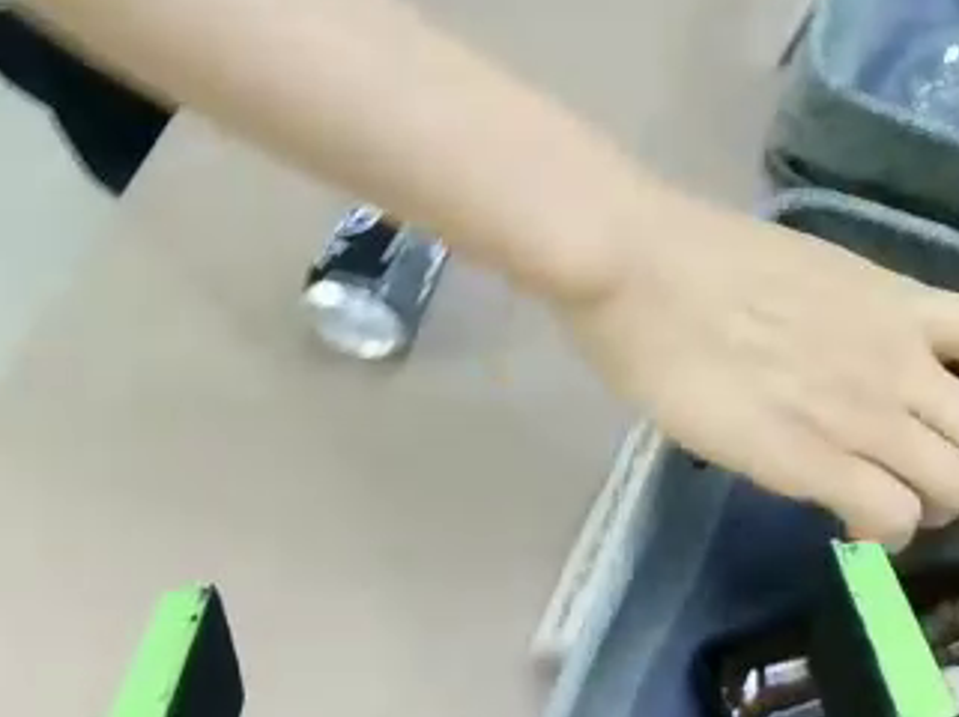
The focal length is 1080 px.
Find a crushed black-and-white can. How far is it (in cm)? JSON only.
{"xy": [374, 273], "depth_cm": 47.1}
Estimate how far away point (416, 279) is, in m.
0.496
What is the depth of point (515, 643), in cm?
43.7
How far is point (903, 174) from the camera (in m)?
0.461
